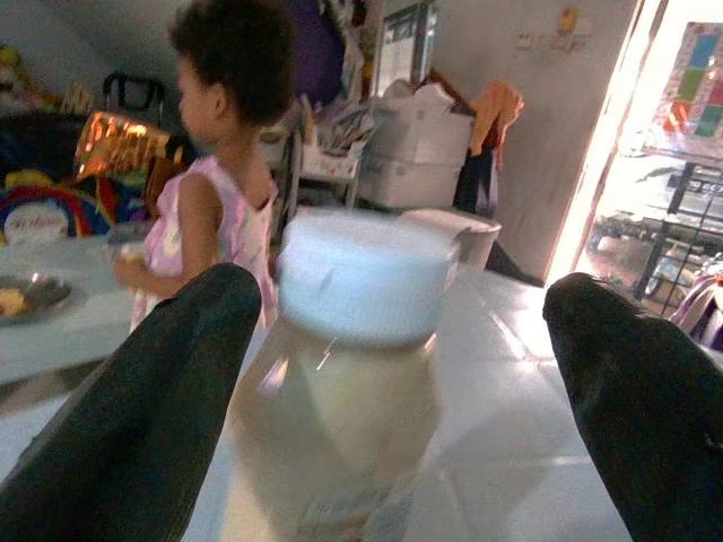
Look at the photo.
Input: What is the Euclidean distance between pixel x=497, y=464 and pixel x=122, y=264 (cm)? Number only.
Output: 74.4
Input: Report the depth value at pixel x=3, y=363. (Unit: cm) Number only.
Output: 71.0
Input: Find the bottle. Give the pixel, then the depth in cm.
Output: x=345, y=385, 9.0 centimetres
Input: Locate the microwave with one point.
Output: No microwave in view
